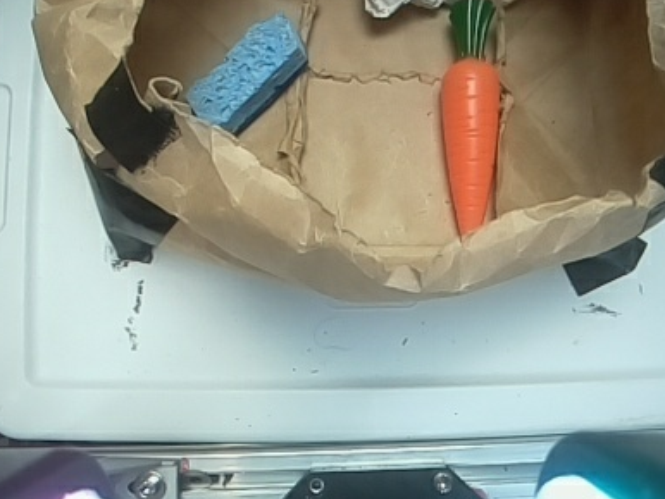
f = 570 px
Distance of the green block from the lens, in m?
Not found.
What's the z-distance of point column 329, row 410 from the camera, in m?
0.285 m.
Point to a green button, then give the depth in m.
Not in the image.
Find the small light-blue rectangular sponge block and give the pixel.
column 250, row 73
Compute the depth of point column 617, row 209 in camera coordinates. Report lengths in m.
0.177 m.
